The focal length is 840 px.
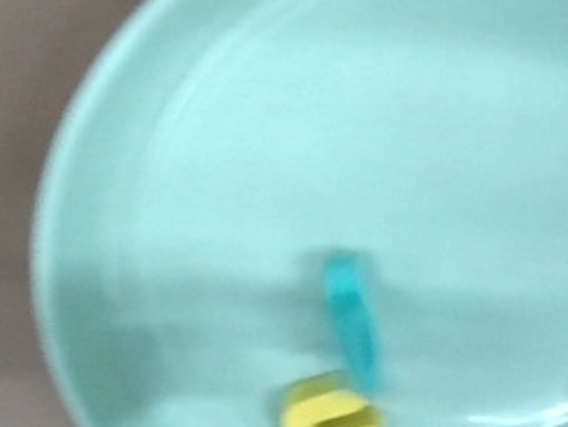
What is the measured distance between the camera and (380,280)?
0.685 feet

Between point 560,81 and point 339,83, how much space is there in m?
0.049

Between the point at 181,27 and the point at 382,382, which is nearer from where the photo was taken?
the point at 181,27

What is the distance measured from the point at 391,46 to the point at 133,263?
0.077 m

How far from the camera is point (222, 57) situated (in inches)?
6.92

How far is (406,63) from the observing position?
0.595 ft

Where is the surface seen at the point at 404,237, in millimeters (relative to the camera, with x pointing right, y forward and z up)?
(30, 203, -6)

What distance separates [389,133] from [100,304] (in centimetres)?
7.7

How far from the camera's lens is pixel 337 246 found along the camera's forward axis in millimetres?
204

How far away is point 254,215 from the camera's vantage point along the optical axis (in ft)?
0.656

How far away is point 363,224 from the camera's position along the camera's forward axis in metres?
0.201

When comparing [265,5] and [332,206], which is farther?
[332,206]

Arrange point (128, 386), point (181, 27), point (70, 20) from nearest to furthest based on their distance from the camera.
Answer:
point (181, 27)
point (70, 20)
point (128, 386)

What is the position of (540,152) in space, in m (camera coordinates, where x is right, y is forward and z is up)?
(0.060, 0.190, 0.014)

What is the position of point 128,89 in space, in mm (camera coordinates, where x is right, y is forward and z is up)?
(-30, 170, 24)

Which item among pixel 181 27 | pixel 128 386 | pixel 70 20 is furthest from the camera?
pixel 128 386

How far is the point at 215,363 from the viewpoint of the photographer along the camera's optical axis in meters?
0.219

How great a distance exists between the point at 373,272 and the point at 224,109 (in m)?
0.056

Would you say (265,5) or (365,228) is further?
(365,228)

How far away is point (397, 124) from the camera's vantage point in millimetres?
188

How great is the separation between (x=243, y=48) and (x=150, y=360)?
8.3 cm

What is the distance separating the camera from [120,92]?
0.555 ft
